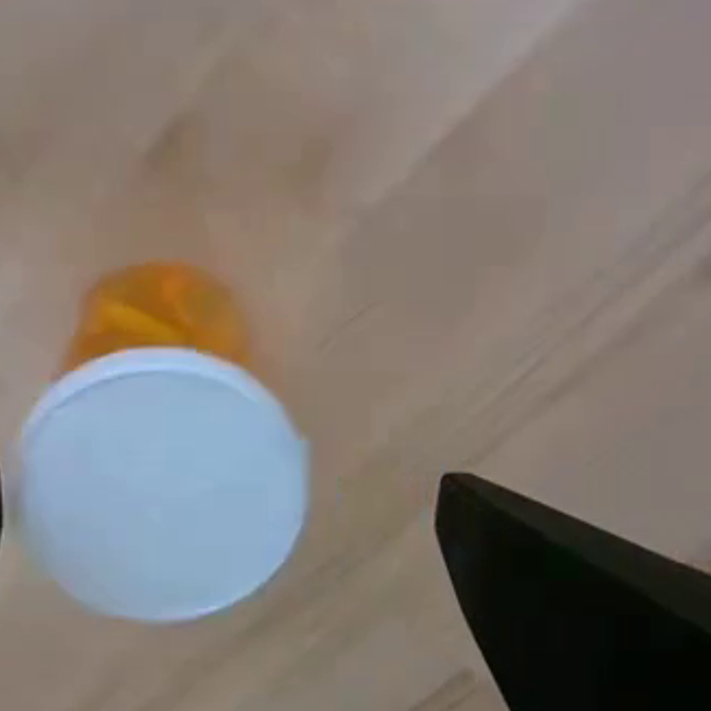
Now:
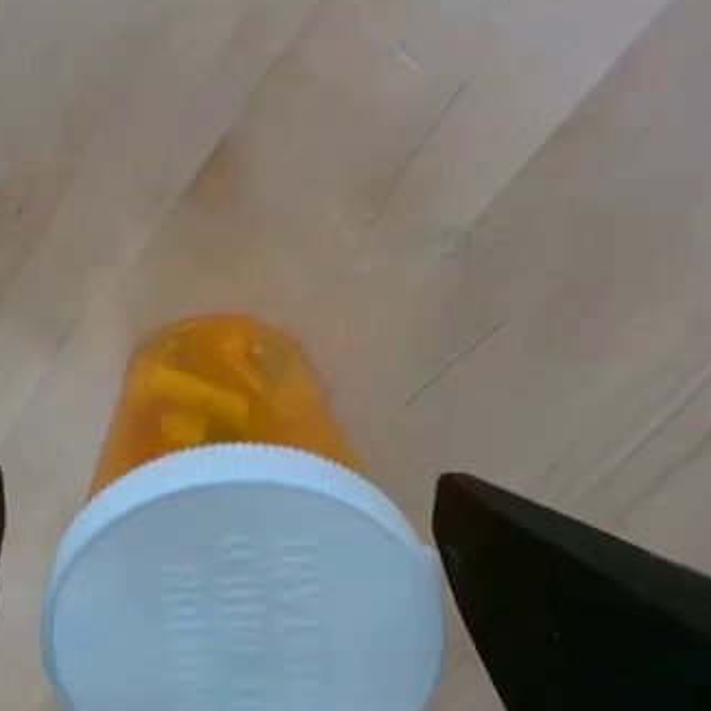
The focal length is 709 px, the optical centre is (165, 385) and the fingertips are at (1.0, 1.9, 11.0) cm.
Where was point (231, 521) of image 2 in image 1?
[162, 400]
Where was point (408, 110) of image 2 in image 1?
[329, 103]
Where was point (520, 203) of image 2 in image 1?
[414, 192]
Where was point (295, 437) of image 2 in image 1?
[214, 349]
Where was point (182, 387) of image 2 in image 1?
[129, 318]
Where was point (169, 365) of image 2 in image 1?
[120, 301]
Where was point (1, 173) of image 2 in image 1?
out of view
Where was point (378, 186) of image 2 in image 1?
[303, 166]
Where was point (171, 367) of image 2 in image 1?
[122, 303]
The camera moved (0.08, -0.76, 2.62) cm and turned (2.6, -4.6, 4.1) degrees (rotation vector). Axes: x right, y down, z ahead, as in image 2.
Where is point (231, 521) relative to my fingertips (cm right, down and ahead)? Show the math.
In image 1: (162, 400)
Lens distortion: small
With the camera's turn undone = (162, 400) rotated by (-2.6, 4.6, -4.1) degrees = (221, 430)
Disparity in y = 430 - 521 = -91 px
Pixels from centre = 430 - 385 = 45 px
Depth = (focal length × move down - pixels from centre × move ahead) / disparity = (709 × (-0.76) - 45 × 2.62) / (-91) = (-538.84 - 117.9) / (-91) = -656.74 / (-91) = 7.2 cm
Right of the camera = (x - centre x) × depth / focal length = (231 - 165) × 7.2 / 709 = 0.7 cm
Down from the camera = (y - centre y) × depth / focal length = (521 - 385) × 7.2 / 709 = 1.4 cm
Offset = (right, down, depth) - fingertips = (0.7, 1.4, 7.2) - (1.0, 1.9, 11.0) = (-0.3, -0.5, -3.8) cm
Between the fingers? maybe
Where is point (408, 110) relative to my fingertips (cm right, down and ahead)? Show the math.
In image 1: (329, 103)
Lens distortion: small
With the camera's turn undone = (329, 103) rotated by (-2.6, 4.6, -4.1) degrees = (367, 121)
Disparity in x = 367 - 408 = -41 px
Pixels from centre = 367 - 165 = 202 px
Depth = (focal length × move right - pixels from centre × move ahead) / disparity = (709 × 0.08 - 202 × 2.62) / (-41) = (56.72 - 529.24) / (-41) = -472.52 / (-41) = 11.5 cm
Right of the camera = (x - centre x) × depth / focal length = (408 - 165) × 11.5 / 709 = 3.9 cm
Down from the camera = (y - centre y) × depth / focal length = (110 - 385) × 11.5 / 709 = -4.5 cm
Offset = (right, down, depth) - fingertips = (3.9, -4.5, 11.5) - (1.0, 1.9, 11.0) = (2.9, -6.4, 0.5) cm
Between the fingers? no
